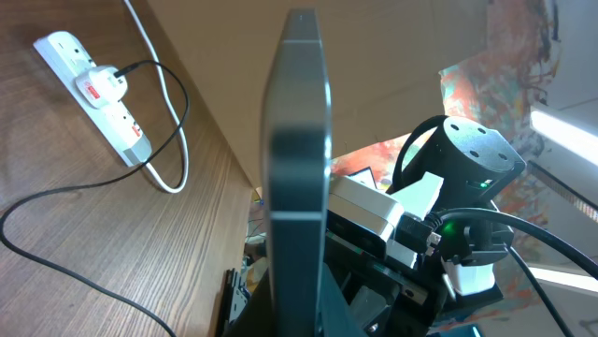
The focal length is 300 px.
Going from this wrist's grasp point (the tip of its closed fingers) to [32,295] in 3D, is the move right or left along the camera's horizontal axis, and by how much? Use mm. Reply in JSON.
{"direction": "left", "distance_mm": 260}

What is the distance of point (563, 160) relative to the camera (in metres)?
2.498

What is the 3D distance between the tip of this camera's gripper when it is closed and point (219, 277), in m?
0.587

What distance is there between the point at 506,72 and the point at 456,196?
258.8cm

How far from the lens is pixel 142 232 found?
1.507ft

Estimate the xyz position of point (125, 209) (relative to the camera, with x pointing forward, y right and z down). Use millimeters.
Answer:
(441, -255, 58)

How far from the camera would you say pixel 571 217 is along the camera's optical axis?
289.1 cm

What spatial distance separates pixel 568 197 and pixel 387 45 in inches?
102.06

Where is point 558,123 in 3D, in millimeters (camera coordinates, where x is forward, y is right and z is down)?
(2098, 1811, -324)

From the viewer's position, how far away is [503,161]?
0.209m

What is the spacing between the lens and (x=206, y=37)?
76.8 centimetres

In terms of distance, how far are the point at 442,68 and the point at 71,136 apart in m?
0.860

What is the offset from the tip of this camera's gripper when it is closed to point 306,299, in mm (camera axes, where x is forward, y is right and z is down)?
(-36, 2, -8)

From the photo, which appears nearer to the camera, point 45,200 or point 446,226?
point 446,226

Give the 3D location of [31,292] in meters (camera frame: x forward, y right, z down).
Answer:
(0.293, -0.262, 0.120)

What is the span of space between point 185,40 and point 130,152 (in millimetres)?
426

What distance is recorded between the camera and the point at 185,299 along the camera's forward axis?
50.3cm

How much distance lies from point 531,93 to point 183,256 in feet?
9.166

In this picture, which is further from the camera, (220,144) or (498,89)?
(498,89)

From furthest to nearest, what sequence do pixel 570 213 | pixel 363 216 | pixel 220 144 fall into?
pixel 570 213
pixel 220 144
pixel 363 216

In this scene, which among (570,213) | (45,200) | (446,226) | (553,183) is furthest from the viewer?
(570,213)

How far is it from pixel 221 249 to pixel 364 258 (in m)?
0.529

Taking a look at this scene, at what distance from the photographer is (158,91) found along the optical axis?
0.637 meters

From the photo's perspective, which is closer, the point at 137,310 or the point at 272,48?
the point at 137,310

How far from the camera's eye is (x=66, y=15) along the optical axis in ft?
1.501

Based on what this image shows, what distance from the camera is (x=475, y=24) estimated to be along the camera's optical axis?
780mm

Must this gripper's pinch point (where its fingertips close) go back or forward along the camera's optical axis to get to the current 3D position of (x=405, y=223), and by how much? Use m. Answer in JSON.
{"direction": "forward", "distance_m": 0.057}
